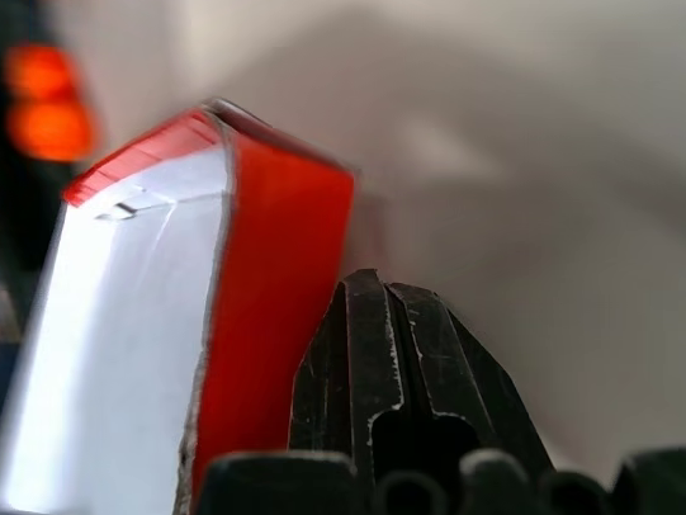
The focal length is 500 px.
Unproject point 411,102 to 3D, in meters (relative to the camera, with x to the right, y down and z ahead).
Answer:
(0.014, -0.031, 0.101)

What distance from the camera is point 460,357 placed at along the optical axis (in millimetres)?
67

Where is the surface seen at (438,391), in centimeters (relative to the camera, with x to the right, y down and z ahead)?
(1.2, 1.7, 6.1)

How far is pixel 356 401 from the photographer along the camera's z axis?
60 millimetres

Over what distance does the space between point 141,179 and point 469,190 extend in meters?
0.115

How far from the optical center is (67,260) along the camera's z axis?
0.231 meters

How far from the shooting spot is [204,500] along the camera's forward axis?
1.90 inches

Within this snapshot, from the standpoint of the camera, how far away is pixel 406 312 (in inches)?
2.94

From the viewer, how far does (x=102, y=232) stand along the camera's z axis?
234 mm

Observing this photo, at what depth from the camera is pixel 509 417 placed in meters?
0.060

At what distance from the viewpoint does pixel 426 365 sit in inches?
2.56

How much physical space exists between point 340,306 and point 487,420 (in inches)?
1.12

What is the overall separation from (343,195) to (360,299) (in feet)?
0.091

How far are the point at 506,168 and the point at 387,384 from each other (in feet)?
0.157

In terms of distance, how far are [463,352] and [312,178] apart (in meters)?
0.041

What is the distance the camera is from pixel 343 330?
2.87 inches

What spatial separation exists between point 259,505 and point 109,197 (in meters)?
0.175

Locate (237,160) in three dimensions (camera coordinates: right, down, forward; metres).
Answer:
(-0.016, -0.015, 0.078)
